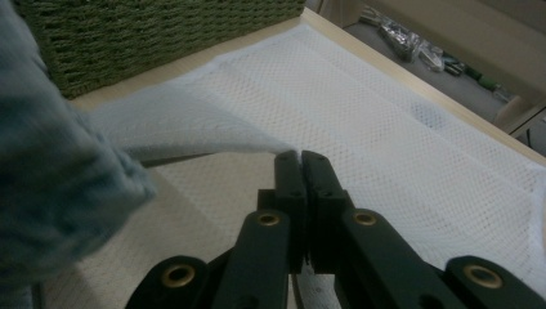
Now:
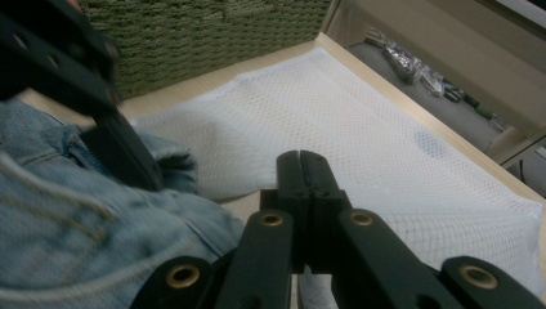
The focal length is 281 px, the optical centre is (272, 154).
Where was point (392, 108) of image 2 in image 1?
[386, 81]
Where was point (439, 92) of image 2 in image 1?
[439, 66]
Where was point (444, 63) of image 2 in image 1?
[443, 36]
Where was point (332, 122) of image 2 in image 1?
[322, 100]
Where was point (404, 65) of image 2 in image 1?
[402, 41]
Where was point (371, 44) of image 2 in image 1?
[366, 23]
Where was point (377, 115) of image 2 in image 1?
[371, 89]
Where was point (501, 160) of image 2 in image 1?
[509, 130]
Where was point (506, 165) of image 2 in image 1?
[514, 135]
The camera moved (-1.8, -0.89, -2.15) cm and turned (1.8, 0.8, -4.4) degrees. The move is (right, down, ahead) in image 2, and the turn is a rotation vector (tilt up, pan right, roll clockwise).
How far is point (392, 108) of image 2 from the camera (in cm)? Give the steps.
In image 1: (386, 81)
Lens distortion: small
Without the rotation = (386, 81) rotated by (-1.8, -0.8, 4.4) degrees = (386, 99)
Parallax in y = 99 - 108 = -9 px, too small to triangulate
Depth by eye ≈ 42.7 cm
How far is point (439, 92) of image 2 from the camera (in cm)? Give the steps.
In image 1: (439, 66)
Lens distortion: small
Without the rotation = (439, 66) rotated by (-1.8, -0.8, 4.4) degrees = (438, 89)
Parallax in y = 89 - 92 = -3 px, too small to triangulate
Depth by eye ≈ 200.4 cm
